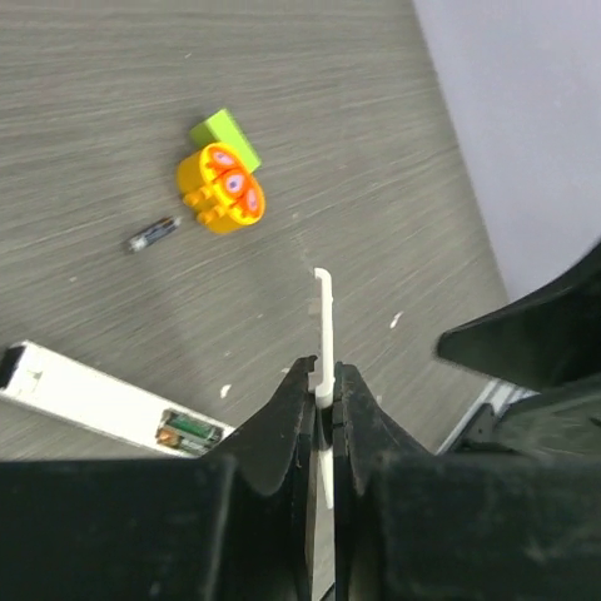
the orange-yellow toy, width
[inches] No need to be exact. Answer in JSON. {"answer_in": 2}
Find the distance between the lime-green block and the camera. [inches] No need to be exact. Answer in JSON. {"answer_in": 16}
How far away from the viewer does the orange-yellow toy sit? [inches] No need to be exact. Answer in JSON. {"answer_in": 15}
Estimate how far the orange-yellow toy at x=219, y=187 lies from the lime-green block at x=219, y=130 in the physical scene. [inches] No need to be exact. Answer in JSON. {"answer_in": 2}
